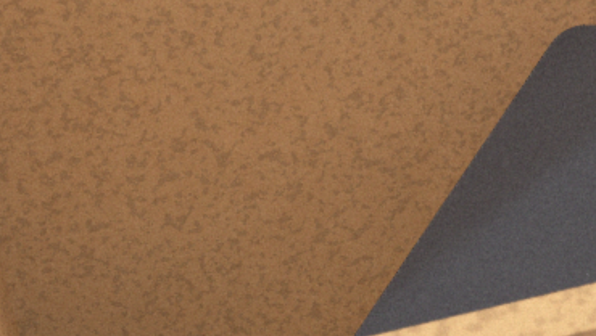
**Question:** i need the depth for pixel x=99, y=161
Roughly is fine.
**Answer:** 50 cm

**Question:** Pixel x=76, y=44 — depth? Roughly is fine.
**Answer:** 47 cm

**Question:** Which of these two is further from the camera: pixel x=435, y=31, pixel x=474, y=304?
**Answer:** Pixel x=435, y=31

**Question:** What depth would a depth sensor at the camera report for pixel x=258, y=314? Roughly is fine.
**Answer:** 55 cm

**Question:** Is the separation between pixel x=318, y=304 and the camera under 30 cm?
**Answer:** No

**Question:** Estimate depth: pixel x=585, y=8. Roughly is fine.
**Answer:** 50 cm

